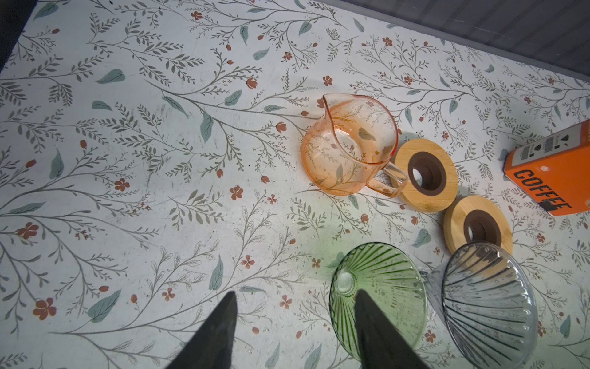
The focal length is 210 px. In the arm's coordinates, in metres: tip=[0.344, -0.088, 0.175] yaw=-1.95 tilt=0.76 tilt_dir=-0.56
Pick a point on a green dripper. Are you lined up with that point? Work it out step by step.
Green dripper: pixel (378, 293)
Spot straight below the gripper: (269, 270)
Offset right in the picture ≈ 0.121 m
Offset up in the picture ≈ -0.024 m
Picture right, in the arm's axes = (cos(yaw), sin(yaw)) = (cos(-1.95), sin(-1.95)) = (-0.370, -0.929)
Picture up, in the arm's axes = (-sin(yaw), cos(yaw)) = (0.929, -0.370)
Move = offset right * picture right + offset up * picture up = 0.121 * (-0.370, -0.929) + (-0.024) * (0.929, -0.370) = (-0.067, -0.104) m
Goal = tip + move = (0.344, -0.088) + (-0.067, -0.104) = (0.277, -0.192) m
Distance to move = sqrt((-0.067)^2 + (-0.104)^2) = 0.124 m
Lined up (within 0.02 m)? 0.124 >= 0.02, so no
